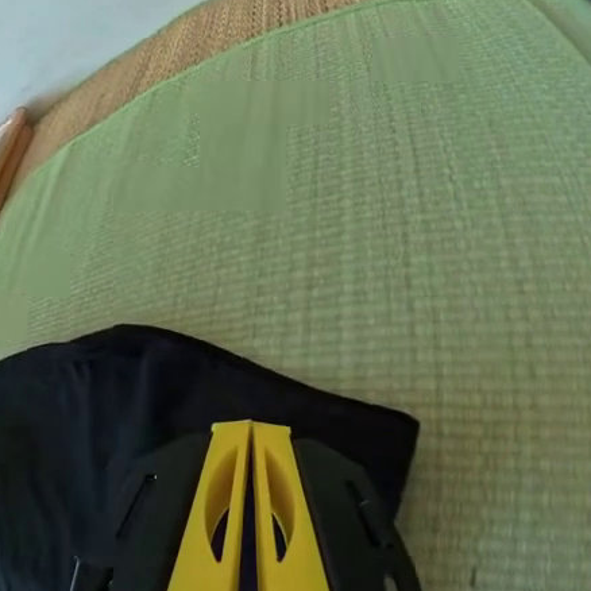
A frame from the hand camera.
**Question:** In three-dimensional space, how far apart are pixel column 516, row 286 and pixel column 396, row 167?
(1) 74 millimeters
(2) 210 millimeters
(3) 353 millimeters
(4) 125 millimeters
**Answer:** (4) 125 millimeters

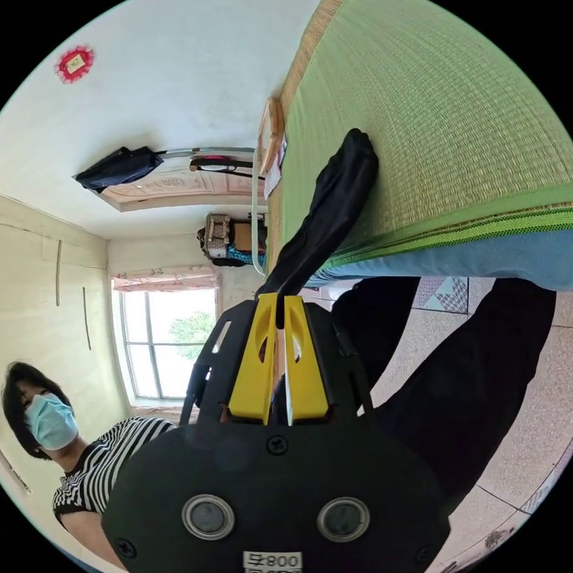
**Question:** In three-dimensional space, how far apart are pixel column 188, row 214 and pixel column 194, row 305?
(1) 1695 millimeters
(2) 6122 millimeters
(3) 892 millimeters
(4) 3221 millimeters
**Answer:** (1) 1695 millimeters

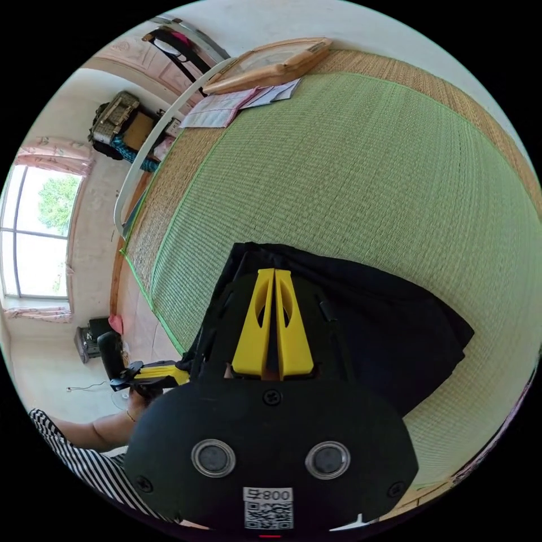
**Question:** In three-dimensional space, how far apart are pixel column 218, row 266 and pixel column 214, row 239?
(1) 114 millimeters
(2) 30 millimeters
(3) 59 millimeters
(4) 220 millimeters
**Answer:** (3) 59 millimeters

